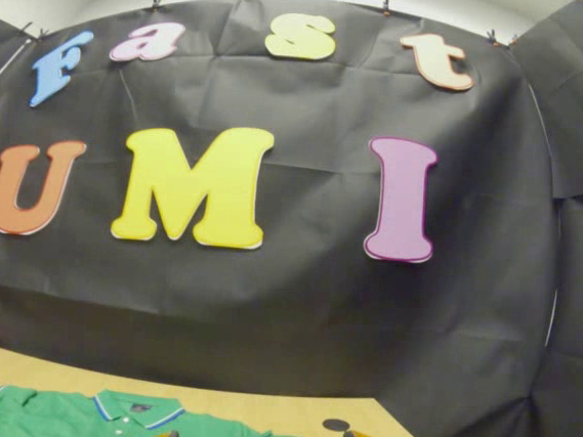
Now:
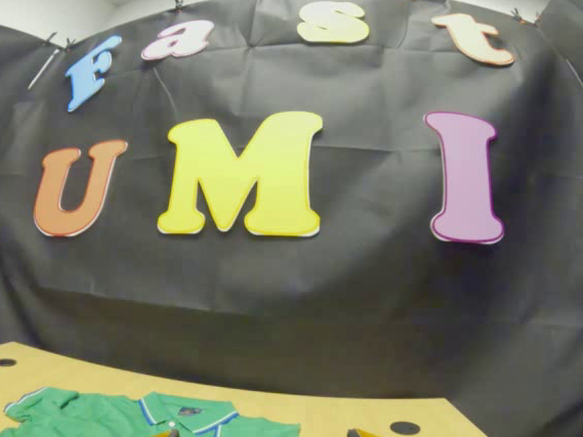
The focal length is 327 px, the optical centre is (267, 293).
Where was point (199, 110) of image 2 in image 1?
[158, 117]
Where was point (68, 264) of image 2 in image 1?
[22, 262]
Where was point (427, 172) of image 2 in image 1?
[366, 194]
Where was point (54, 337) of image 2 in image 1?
[5, 333]
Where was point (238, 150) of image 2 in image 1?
[191, 162]
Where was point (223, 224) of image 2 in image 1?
[174, 233]
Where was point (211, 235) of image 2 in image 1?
[162, 242]
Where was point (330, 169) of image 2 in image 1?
[277, 186]
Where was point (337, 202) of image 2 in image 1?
[281, 217]
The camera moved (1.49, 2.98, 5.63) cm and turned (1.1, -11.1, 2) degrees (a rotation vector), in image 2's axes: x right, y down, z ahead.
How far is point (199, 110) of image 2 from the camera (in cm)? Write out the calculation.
Same point in image 1: (158, 117)
Lens distortion: too large to triangulate
Depth ≈ 67.8 cm
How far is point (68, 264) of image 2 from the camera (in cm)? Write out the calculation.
Same point in image 1: (22, 262)
Lens distortion: too large to triangulate
Depth ≈ 72.4 cm
